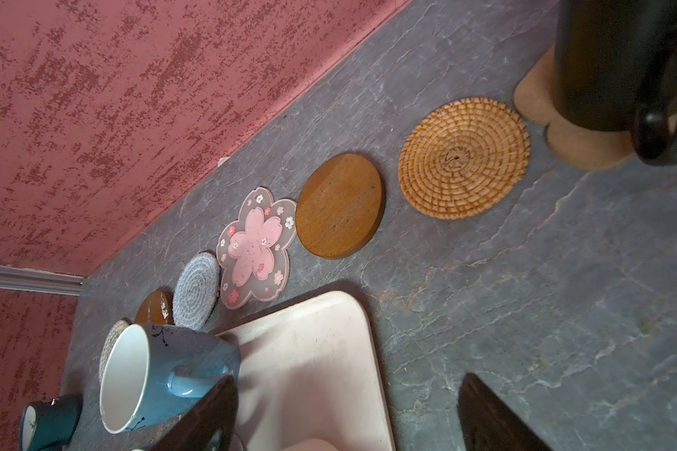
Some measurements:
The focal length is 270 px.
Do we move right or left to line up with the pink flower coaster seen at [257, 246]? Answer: Pretty sure it's left.
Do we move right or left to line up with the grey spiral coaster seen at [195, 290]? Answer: Pretty sure it's left.
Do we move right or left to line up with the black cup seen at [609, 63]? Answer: Pretty sure it's right.
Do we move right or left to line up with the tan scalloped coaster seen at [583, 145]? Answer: Pretty sure it's right.
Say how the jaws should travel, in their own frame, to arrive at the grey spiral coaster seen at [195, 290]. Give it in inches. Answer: Using the gripper's own axes, the move from the fingertips to the grey spiral coaster seen at [195, 290] is 8.6 inches to the left, 6.0 inches down and 10.1 inches forward.
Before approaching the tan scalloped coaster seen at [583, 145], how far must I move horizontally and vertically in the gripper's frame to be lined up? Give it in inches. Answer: The gripper should go 6.6 inches to the right and 2.2 inches up.
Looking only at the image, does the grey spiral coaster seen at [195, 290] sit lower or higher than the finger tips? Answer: In the image, the grey spiral coaster seen at [195, 290] appears higher than the finger tips.
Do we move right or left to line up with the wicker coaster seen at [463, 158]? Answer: Pretty sure it's right.
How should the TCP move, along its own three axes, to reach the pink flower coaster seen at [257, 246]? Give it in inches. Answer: Using the gripper's own axes, the move from the fingertips to the pink flower coaster seen at [257, 246] is 4.5 inches to the left, 3.1 inches down and 9.8 inches forward.
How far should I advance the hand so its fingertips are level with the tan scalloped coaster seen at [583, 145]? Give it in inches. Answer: About 5.4 inches along the axis.
